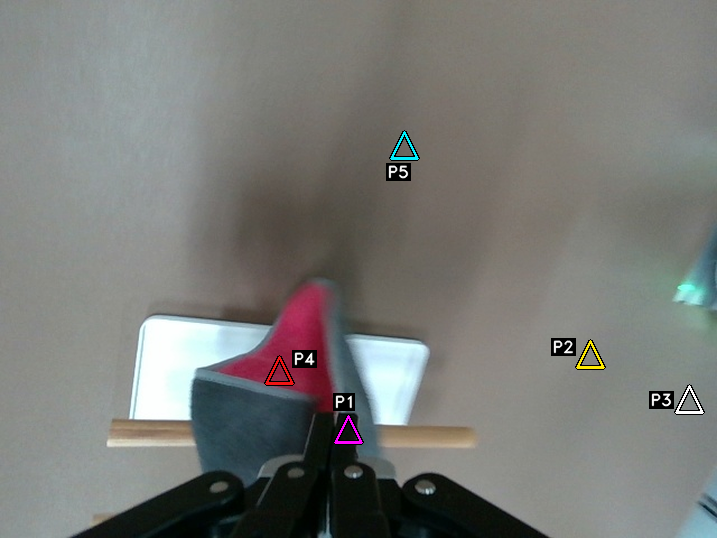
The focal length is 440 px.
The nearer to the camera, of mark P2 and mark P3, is mark P2.
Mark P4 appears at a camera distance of 21 centimeters.
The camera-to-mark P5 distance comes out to 34 centimeters.
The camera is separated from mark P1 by 15 centimeters.
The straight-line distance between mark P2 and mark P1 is 43 centimeters.
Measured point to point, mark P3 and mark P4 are 60 centimeters apart.
